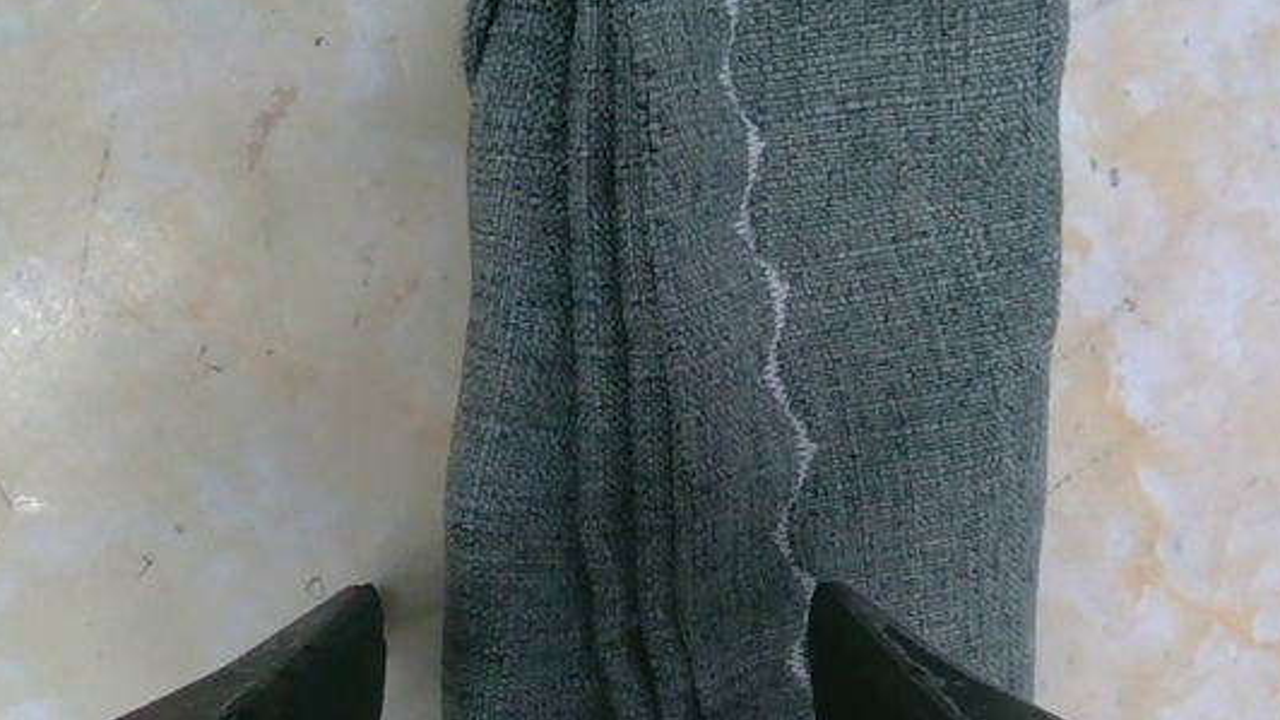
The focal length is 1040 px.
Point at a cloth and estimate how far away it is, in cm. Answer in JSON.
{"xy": [766, 44], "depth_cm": 13.5}
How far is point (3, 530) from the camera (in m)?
0.14
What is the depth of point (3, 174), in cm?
12.7
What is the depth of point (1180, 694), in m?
0.20
